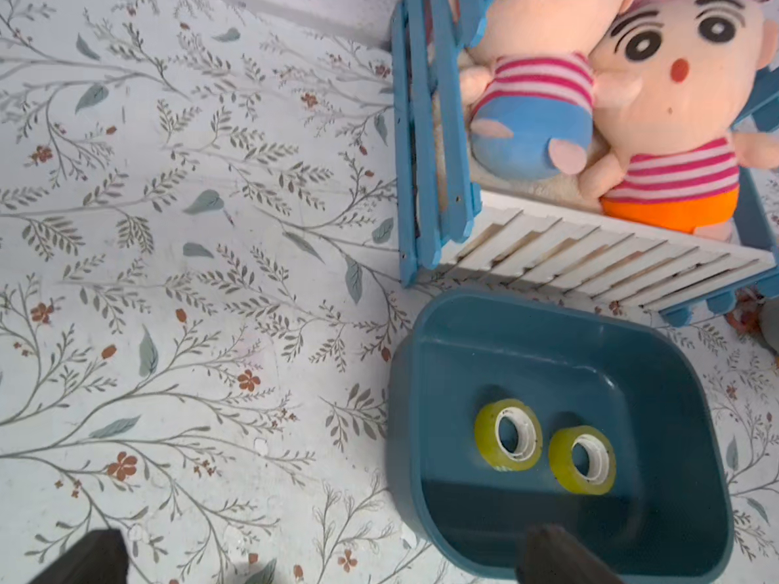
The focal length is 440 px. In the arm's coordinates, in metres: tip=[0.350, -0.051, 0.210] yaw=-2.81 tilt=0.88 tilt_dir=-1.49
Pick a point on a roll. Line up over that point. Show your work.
Roll: at (592, 481)
Spot straight below the gripper: (245, 510)
Gap right in the image ≈ 0.264 m
Gap up in the image ≈ 0.014 m
Image right, in the arm's axes = (cos(yaw), sin(yaw)) = (cos(-2.81), sin(-2.81)) = (-0.946, -0.326)
Image up, in the arm's axes = (-sin(yaw), cos(yaw)) = (0.326, -0.946)
Move = gap right * image right + gap up * image up = 0.264 * (-0.946, -0.326) + 0.014 * (0.326, -0.946) = (-0.245, -0.099) m
Goal = tip + move = (0.350, -0.051) + (-0.245, -0.099) = (0.105, -0.150) m
Distance to move = sqrt((-0.245)^2 + (-0.099)^2) = 0.264 m
Lined up already (within 0.02 m)? 0.264 >= 0.02, so no
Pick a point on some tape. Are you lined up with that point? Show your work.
Tape: at (505, 411)
Spot straight below the gripper: (245, 510)
Gap right in the image ≈ 0.191 m
Gap up in the image ≈ 0.062 m
Image right, in the arm's axes = (cos(yaw), sin(yaw)) = (cos(-2.81), sin(-2.81)) = (-0.946, -0.326)
Image up, in the arm's axes = (-sin(yaw), cos(yaw)) = (0.326, -0.946)
Move = gap right * image right + gap up * image up = 0.191 * (-0.946, -0.326) + 0.062 * (0.326, -0.946) = (-0.160, -0.121) m
Goal = tip + move = (0.350, -0.051) + (-0.160, -0.121) = (0.190, -0.172) m
Distance to move = sqrt((-0.160)^2 + (-0.121)^2) = 0.201 m
Lined up (within 0.02 m)? 0.201 >= 0.02, so no
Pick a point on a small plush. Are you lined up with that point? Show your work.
Small plush: at (692, 39)
Spot straight below the gripper: (245, 510)
Gap right in the image ≈ 0.271 m
Gap up in the image ≈ 0.281 m
Image right, in the arm's axes = (cos(yaw), sin(yaw)) = (cos(-2.81), sin(-2.81)) = (-0.946, -0.326)
Image up, in the arm's axes = (-sin(yaw), cos(yaw)) = (0.326, -0.946)
Move = gap right * image right + gap up * image up = 0.271 * (-0.946, -0.326) + 0.281 * (0.326, -0.946) = (-0.165, -0.354) m
Goal = tip + move = (0.350, -0.051) + (-0.165, -0.354) = (0.185, -0.405) m
Distance to move = sqrt((-0.165)^2 + (-0.354)^2) = 0.391 m
Lined up (within 0.02 m)? 0.391 >= 0.02, so no
